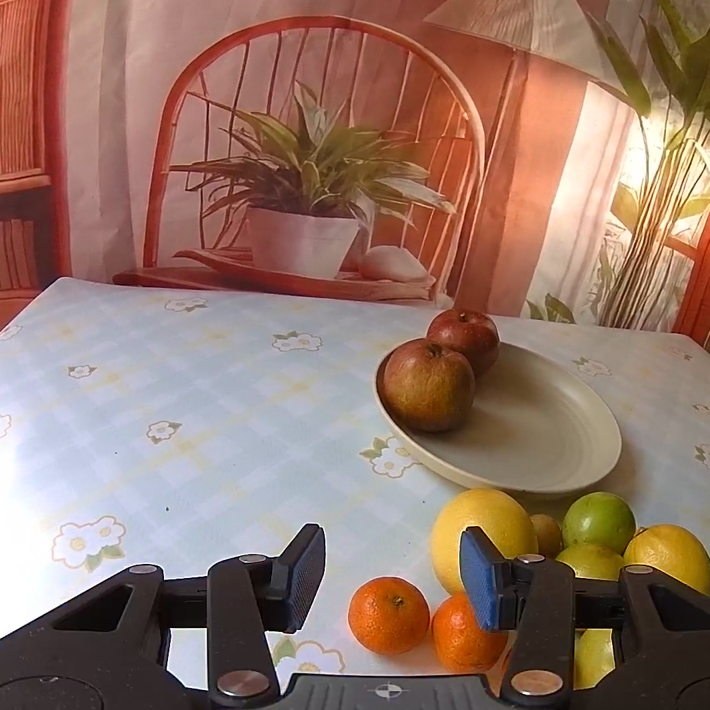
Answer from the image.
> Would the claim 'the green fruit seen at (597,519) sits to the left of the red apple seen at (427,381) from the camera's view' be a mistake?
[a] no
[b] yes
[b] yes
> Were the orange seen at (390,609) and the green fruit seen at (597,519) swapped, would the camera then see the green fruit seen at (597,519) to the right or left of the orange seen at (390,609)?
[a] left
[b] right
[a] left
